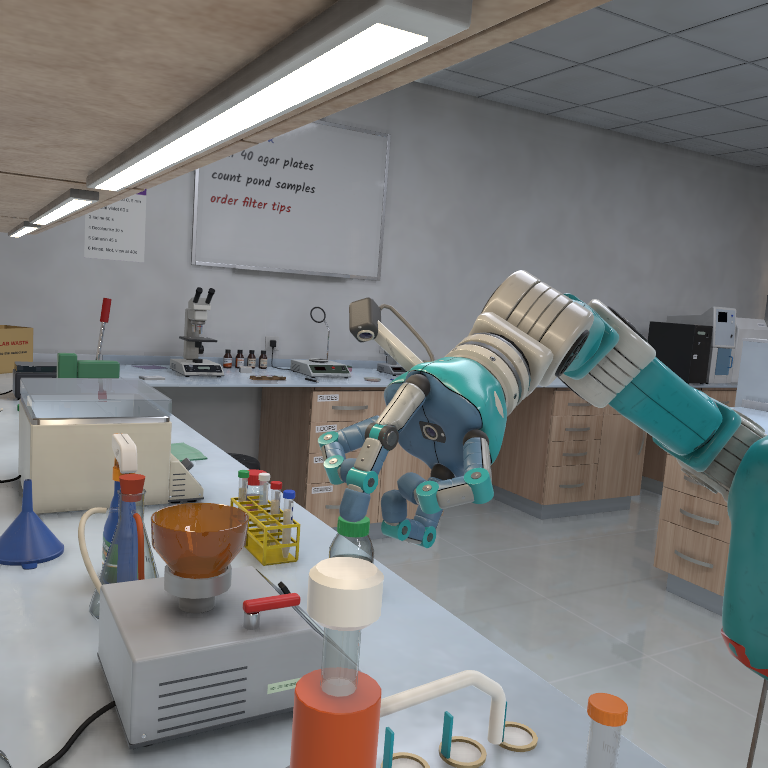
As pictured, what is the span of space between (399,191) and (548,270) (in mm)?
1361

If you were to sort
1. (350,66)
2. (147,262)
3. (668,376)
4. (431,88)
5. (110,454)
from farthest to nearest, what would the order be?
1. (431,88)
2. (147,262)
3. (110,454)
4. (668,376)
5. (350,66)

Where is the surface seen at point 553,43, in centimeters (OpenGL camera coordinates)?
(86.8, 174.3, -374.2)

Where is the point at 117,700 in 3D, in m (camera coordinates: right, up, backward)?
(-0.284, -0.337, -0.778)

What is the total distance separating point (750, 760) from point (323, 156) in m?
3.97

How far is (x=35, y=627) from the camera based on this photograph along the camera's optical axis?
968 millimetres

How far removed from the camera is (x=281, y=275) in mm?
4316

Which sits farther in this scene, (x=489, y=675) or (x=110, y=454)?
(x=110, y=454)

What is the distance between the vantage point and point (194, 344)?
12.536 feet

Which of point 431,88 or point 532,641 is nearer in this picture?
point 532,641

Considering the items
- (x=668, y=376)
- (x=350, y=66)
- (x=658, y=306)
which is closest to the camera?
(x=350, y=66)

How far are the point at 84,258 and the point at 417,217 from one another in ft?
6.71

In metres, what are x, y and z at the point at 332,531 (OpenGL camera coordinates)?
(-0.102, -0.291, -1.444)

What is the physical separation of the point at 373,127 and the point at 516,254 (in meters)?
1.38

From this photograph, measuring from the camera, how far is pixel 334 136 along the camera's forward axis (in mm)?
4347

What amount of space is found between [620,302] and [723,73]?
2.03m

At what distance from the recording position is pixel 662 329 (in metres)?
5.39

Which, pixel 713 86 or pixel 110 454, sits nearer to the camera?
pixel 110 454

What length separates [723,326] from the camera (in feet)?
17.55

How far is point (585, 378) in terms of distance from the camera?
780 mm

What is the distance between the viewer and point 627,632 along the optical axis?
3.15 meters

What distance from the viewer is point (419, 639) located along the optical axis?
3.328 feet

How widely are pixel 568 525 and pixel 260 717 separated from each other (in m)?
4.10
